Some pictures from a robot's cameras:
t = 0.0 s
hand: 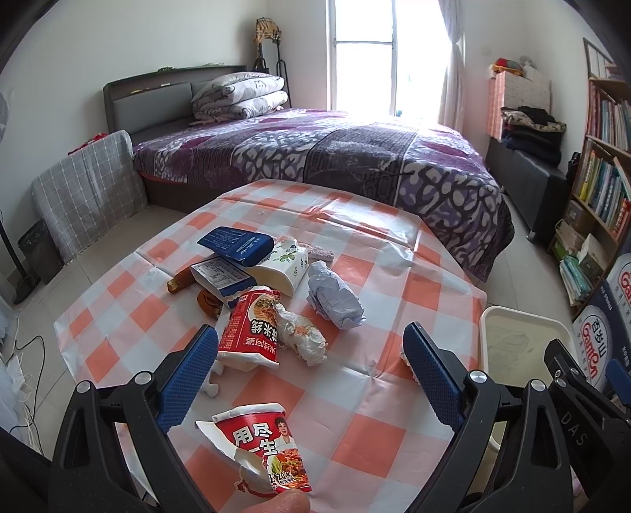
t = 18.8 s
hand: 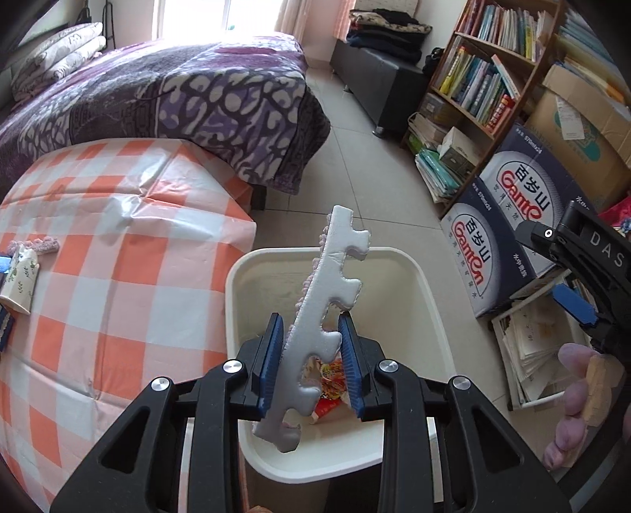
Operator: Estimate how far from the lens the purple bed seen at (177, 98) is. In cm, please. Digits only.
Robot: 32.4
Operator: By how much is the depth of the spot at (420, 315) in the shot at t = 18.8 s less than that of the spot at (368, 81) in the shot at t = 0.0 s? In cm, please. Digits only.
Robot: 176.2
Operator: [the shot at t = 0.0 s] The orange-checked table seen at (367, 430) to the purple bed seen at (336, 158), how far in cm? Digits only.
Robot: 60.2
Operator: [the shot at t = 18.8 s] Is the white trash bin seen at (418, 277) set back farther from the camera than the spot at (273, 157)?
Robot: No.
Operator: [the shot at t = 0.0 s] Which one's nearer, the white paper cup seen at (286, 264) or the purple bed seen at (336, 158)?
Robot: white paper cup
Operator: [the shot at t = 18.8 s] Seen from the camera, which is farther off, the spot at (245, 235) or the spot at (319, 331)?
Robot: spot at (245, 235)
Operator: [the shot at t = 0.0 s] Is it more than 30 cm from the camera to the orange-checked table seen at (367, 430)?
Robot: No.
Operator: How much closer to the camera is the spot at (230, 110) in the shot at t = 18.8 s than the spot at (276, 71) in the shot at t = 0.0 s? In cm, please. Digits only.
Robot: 183.8
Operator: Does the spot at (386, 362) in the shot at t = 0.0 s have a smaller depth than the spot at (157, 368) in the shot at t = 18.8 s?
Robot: No.
